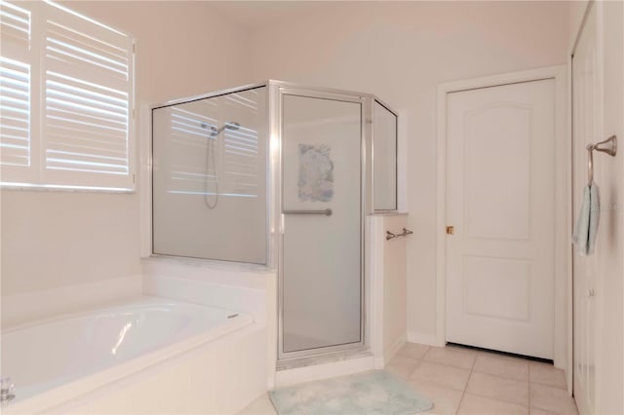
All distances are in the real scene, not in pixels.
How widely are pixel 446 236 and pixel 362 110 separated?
4.03 ft

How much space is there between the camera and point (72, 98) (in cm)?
229

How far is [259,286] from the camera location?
2.21 metres

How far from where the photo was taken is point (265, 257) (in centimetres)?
230

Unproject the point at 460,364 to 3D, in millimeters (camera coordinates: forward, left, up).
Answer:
(2600, -1058, -1121)

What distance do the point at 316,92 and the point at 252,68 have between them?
1.72 meters

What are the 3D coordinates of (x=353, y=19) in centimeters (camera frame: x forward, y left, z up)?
(331, -38, 170)

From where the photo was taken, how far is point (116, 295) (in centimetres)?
255

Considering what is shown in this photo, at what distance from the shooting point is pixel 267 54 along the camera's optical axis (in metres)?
3.78

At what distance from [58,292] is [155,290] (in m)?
0.60

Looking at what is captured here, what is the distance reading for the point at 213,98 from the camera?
257cm

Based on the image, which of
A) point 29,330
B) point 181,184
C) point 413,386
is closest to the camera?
point 29,330

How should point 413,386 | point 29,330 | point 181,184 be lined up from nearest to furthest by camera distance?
point 29,330
point 413,386
point 181,184

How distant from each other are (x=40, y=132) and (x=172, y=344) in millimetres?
1480

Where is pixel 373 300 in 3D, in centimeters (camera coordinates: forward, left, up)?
(254, -43, -65)

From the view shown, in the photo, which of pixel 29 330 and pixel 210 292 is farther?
pixel 210 292

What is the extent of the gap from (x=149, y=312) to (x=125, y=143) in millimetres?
1201

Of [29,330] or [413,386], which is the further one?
[413,386]

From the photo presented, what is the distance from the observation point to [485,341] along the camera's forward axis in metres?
2.83

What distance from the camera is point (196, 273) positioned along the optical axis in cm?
247

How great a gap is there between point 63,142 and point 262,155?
3.99ft

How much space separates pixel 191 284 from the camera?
2.49 m
